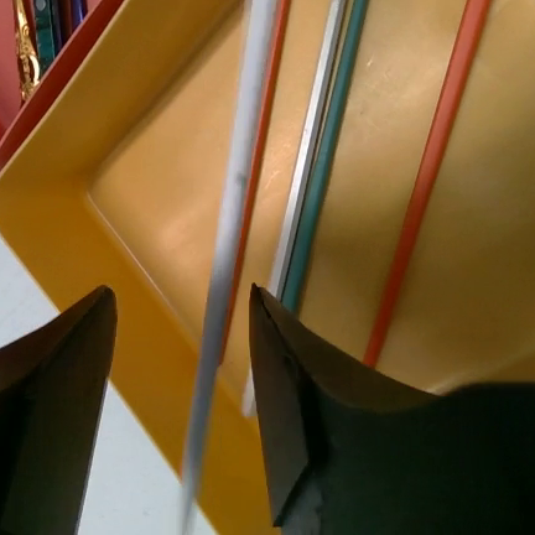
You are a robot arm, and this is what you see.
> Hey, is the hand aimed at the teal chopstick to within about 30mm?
No
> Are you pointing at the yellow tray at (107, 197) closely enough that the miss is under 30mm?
No
